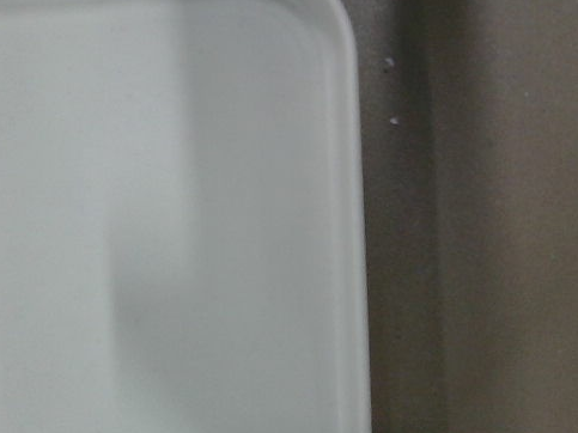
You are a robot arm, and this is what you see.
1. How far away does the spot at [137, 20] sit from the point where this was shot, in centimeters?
16.5cm.
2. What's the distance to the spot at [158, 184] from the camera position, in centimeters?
16.4cm.
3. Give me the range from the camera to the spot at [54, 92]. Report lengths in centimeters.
16.7cm.
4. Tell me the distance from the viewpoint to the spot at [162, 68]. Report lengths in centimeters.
16.4cm.
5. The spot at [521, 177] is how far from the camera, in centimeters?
15.3cm.
